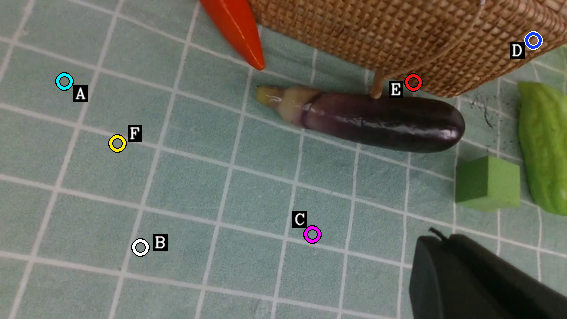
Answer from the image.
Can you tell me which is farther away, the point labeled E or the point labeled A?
The point labeled E.

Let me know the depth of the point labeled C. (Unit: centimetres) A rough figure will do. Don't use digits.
Thirty centimetres.

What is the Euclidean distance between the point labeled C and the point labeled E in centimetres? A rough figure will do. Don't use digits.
Fifteen centimetres.

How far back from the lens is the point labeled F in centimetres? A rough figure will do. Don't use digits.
Twenty-six centimetres.

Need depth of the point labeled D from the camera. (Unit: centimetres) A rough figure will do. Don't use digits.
Twenty-five centimetres.

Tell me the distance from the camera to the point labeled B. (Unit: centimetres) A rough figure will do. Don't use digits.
Twenty-five centimetres.

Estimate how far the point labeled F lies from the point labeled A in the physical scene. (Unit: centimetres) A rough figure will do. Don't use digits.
Five centimetres.

